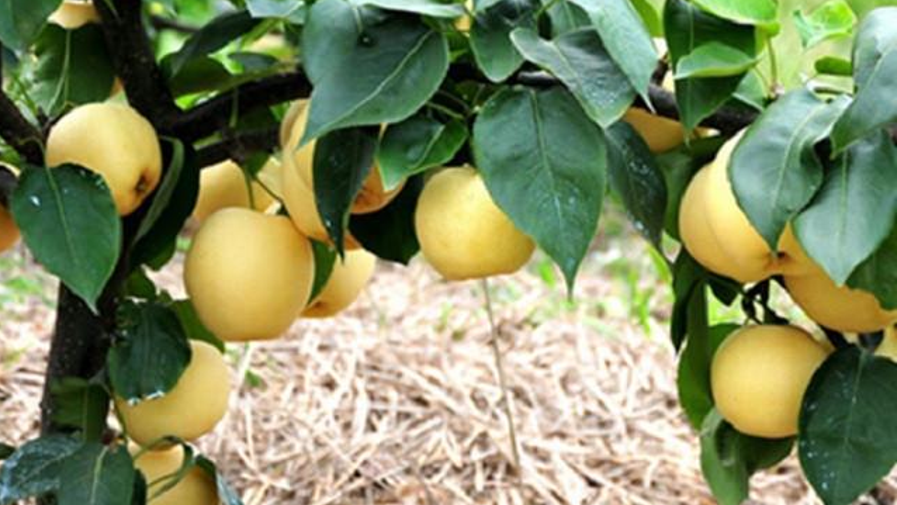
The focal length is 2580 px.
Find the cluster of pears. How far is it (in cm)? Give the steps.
Position in the image: (270, 245)
Edge pixels: (228, 341), (304, 104)
Apparent size = sqrt((304 - 228)^2 + (341 - 104)^2) = 249 px
True size: about 15.9 cm
Distance = focal length * true size / apparent size = 2580 * 15.9 / 249 = 164.7 cm
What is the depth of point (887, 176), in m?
1.462
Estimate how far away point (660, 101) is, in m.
1.576
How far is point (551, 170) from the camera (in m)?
1.470
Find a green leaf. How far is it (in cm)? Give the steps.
Position in the image: (544, 169)
Edge pixels: (511, 87), (571, 287)
Apparent size = sqrt((571 - 511)^2 + (287 - 87)^2) = 209 px
True size: about 11.9 cm
Distance = focal length * true size / apparent size = 2580 * 11.9 / 209 = 146.9 cm
